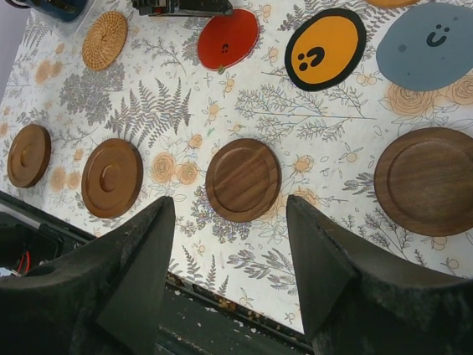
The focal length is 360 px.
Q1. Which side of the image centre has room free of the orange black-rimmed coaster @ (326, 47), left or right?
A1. Left

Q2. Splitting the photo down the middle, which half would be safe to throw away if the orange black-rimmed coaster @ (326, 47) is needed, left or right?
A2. Left

